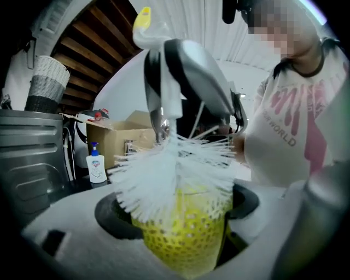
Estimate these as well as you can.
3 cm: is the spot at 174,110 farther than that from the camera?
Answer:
Yes
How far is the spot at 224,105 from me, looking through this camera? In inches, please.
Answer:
Approx. 3.1 in
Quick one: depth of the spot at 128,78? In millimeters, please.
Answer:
Approx. 1261 mm
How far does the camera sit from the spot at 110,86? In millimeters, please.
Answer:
Approx. 1328 mm
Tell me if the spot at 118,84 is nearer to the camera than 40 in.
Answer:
No
